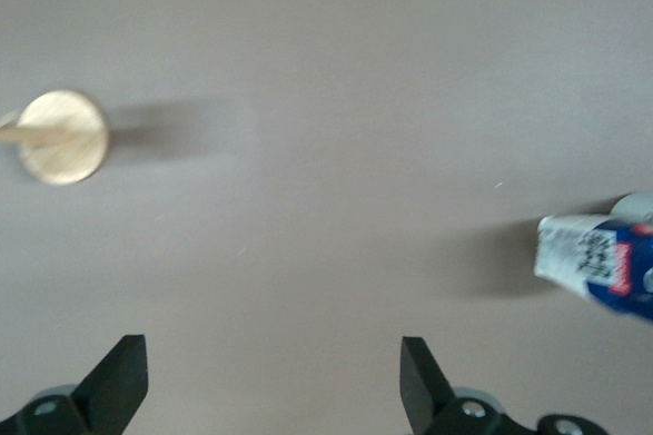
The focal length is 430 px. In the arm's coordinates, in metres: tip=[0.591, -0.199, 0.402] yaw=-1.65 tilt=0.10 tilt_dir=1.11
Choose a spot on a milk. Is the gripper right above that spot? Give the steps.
Milk: pixel (597, 265)
Where the gripper would land: (323, 231)
Error right in the picture ≈ 0.278 m
Error up in the picture ≈ -0.021 m
Picture right, in the arm's axes = (cos(yaw), sin(yaw)) = (cos(-1.65), sin(-1.65)) = (-0.079, -0.997)
Picture up, in the arm's axes = (-sin(yaw), cos(yaw)) = (0.997, -0.079)
Move = error right * picture right + error up * picture up = 0.278 * (-0.079, -0.997) + (-0.021) * (0.997, -0.079) = (-0.043, -0.276) m
Goal = tip + move = (0.591, -0.199) + (-0.043, -0.276) = (0.548, -0.475) m
Length of the move = sqrt((-0.043)^2 + (-0.276)^2) = 0.279 m
Lined up (within 0.02 m)? 0.279 >= 0.02, so no
